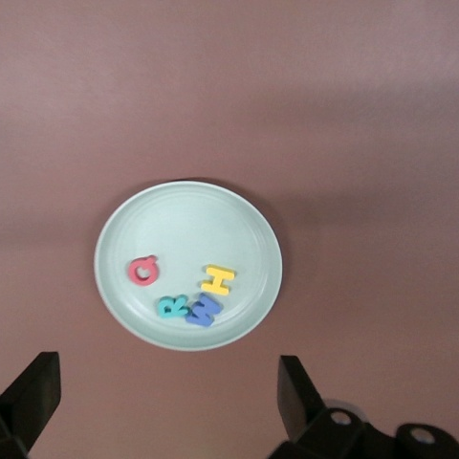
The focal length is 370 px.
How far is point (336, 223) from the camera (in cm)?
39.9
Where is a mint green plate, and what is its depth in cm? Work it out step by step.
Location: (195, 225)
Opposite edges: (94, 265), (281, 265)
Size in pixels = 281 - 94 = 187 px
True size ≈ 19.9 cm
Distance from the camera = focal length × true size / size in pixels = 370 × 19.9 / 187 = 39.4 cm
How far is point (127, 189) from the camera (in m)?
0.392
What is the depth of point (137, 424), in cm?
50.8
